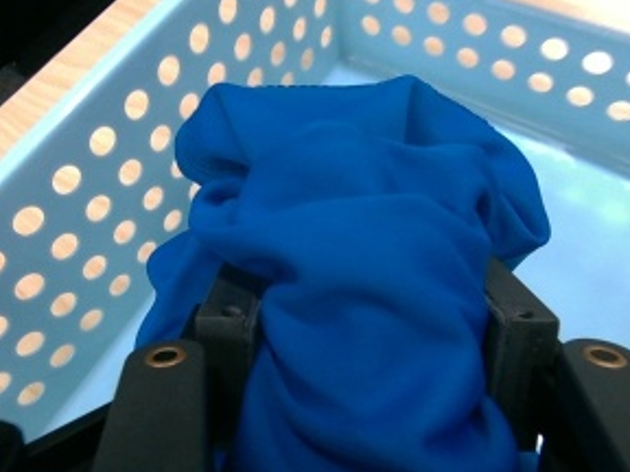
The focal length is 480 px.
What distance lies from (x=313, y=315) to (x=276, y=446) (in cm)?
1.9

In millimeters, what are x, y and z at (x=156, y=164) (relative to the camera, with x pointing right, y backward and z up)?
(-53, -158, 24)

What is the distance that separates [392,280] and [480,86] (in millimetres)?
155

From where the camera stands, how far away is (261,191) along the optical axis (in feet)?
0.261

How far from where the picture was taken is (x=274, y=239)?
0.235 feet

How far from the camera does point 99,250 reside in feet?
0.501

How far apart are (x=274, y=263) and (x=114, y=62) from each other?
92mm

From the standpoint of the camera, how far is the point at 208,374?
69 mm

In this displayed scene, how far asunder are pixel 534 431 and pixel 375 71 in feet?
0.589

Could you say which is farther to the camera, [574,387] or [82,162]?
[82,162]

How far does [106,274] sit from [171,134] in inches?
2.05

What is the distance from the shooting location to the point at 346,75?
0.728 feet

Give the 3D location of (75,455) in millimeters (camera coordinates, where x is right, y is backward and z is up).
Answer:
(-33, -65, -31)

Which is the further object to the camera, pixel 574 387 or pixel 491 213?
pixel 491 213

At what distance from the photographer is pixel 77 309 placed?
156mm

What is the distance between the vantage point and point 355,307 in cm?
6.9

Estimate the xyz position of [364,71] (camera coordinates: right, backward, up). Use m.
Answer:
(0.023, -0.221, 0.076)

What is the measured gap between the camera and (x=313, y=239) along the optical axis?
0.235 feet

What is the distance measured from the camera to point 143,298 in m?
0.181

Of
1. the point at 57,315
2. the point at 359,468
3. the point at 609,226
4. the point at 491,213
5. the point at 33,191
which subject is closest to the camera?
the point at 359,468

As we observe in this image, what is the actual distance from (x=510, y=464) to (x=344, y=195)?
4.6 cm

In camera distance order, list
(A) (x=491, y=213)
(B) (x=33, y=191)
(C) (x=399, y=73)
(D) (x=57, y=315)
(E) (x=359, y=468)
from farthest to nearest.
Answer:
1. (C) (x=399, y=73)
2. (D) (x=57, y=315)
3. (B) (x=33, y=191)
4. (A) (x=491, y=213)
5. (E) (x=359, y=468)
